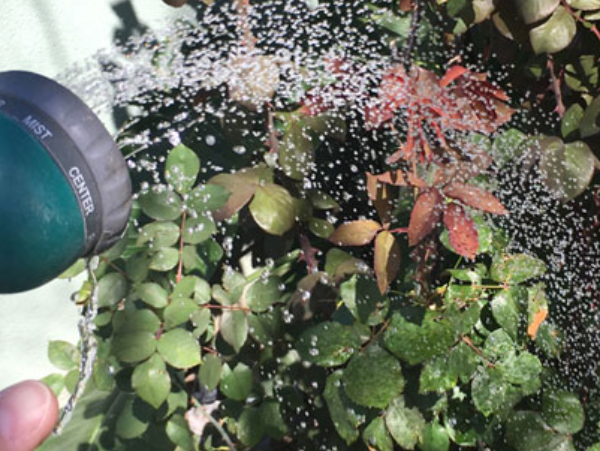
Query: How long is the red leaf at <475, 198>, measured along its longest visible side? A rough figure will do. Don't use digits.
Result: Four centimetres
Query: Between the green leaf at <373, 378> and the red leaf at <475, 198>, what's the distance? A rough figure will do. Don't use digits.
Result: Thirteen centimetres
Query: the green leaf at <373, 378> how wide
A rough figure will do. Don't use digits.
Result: Four centimetres
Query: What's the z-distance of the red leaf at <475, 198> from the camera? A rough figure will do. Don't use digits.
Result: Ninety-two centimetres
